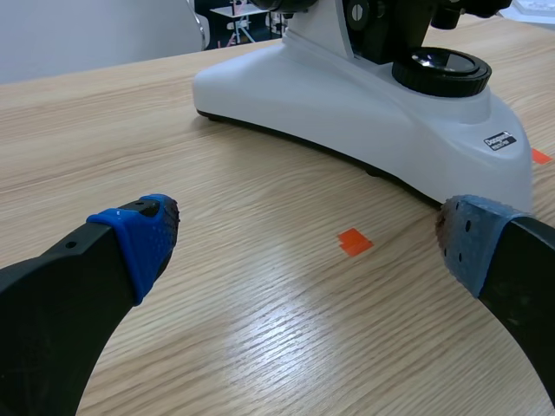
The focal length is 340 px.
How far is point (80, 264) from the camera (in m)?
0.075
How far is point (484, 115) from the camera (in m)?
0.226
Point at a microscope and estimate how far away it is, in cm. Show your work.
Location: (351, 86)
Edges: (195, 105), (506, 105)
Span in the image = 506 − 195 = 311 px
True span ≈ 25.5 cm
Distance from the camera = focal length × true span / span in the image = 340 × 25.5 / 311 = 27.9 cm
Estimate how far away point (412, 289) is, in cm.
20.0
